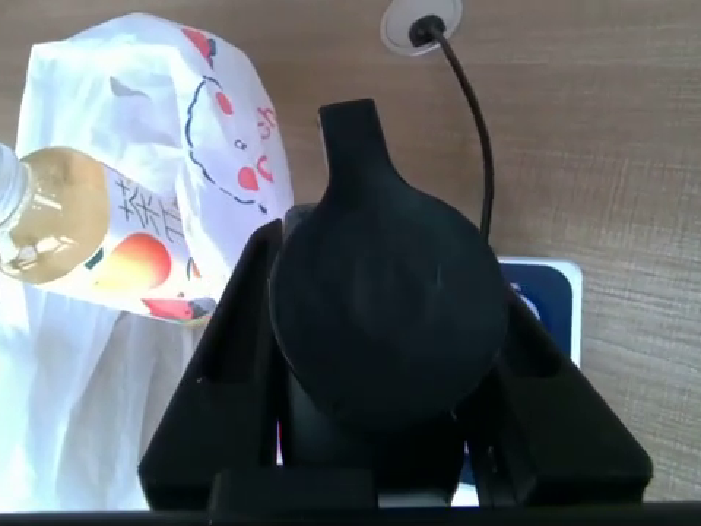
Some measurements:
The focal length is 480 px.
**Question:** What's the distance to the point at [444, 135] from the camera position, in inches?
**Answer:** 12.4 in

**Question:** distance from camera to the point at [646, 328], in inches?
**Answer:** 9.7 in

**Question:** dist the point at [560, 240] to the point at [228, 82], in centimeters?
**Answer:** 20.0 cm

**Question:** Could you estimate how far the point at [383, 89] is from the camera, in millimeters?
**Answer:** 342 mm

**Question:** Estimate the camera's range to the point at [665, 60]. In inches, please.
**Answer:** 11.1 in

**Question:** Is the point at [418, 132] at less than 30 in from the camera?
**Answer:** Yes

